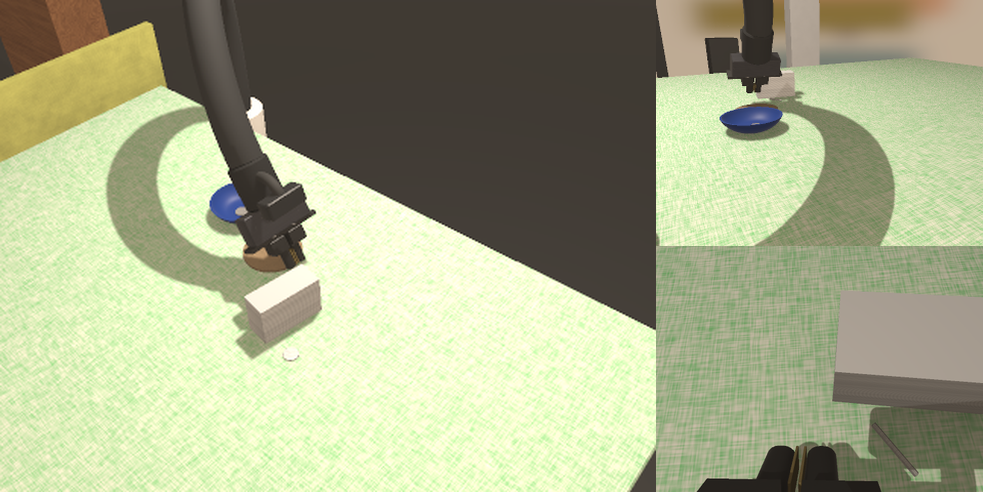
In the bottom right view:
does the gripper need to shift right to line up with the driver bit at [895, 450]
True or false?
true
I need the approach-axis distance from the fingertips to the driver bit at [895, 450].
around 2 cm
